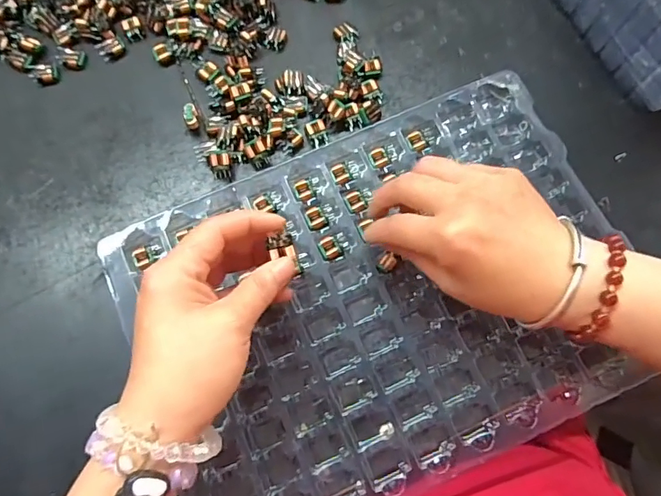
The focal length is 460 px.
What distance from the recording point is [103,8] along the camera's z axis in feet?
1.212

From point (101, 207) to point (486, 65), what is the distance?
32.3 centimetres

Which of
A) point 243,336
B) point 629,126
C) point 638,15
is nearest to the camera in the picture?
point 243,336

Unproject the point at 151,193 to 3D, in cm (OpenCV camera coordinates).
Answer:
(-13.6, -4.1, 34.6)

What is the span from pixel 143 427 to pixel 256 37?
298mm

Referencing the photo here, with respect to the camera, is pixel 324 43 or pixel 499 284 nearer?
pixel 499 284

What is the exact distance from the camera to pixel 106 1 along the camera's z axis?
0.370m

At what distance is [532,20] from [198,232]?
1.100 feet

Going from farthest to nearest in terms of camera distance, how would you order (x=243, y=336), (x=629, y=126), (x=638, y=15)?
(x=629, y=126), (x=638, y=15), (x=243, y=336)

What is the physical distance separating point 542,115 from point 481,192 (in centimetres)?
16.7

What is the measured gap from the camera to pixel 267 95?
35.0 centimetres

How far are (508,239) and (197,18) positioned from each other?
30.2cm

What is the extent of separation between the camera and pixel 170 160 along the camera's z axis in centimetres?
35.1

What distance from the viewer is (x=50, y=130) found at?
0.362 meters

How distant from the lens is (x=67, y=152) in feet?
1.170

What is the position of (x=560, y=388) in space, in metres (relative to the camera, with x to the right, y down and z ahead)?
(0.152, 0.093, 0.303)

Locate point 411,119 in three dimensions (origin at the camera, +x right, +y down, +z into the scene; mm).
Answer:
(62, -98, 349)

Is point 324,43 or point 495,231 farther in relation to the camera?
point 324,43

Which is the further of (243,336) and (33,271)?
(33,271)

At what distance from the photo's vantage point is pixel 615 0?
335 mm

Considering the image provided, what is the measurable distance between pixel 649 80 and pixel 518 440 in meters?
0.274

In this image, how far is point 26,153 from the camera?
0.357 meters

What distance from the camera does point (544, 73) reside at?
0.370m
